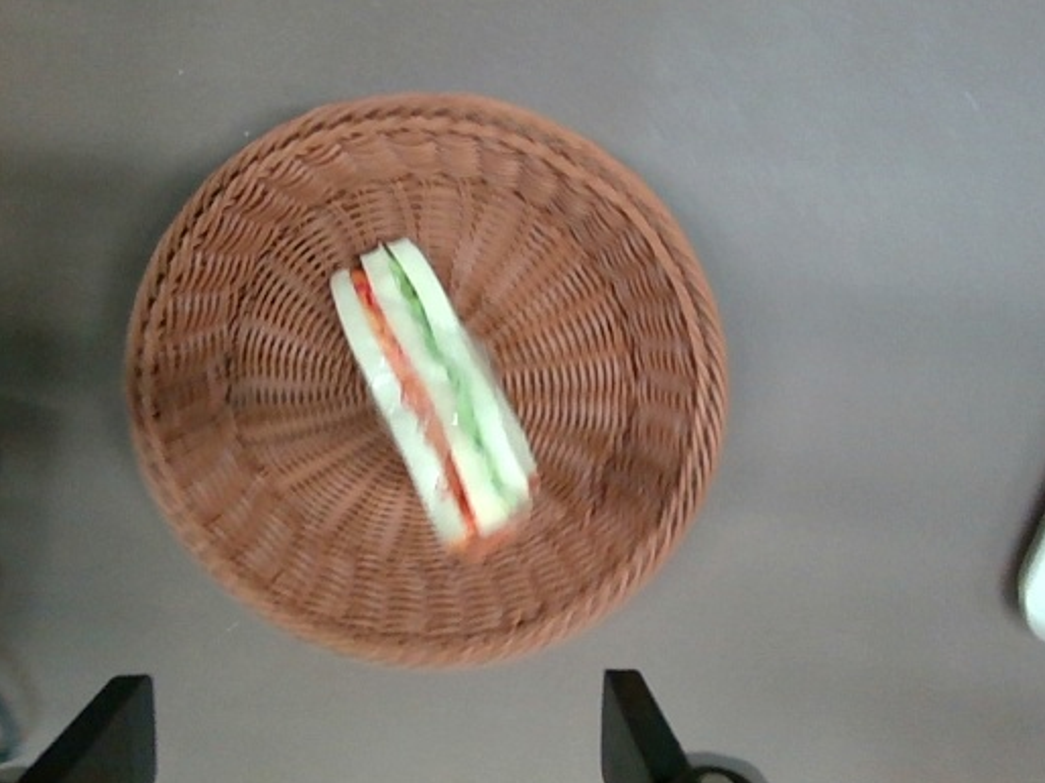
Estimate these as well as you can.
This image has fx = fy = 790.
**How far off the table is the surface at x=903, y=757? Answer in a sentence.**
It's 0.0 cm up.

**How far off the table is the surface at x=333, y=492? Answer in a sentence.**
It's 1.6 cm up.

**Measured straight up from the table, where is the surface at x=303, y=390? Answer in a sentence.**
Its height is 1.5 cm.

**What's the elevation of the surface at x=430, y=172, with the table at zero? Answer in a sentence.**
Its height is 2.1 cm.

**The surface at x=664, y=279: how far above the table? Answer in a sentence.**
Its height is 4.9 cm.

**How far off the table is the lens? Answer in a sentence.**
The camera is at 41.9 cm.

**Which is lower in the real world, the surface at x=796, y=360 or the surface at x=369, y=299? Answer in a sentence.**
It's the surface at x=796, y=360.

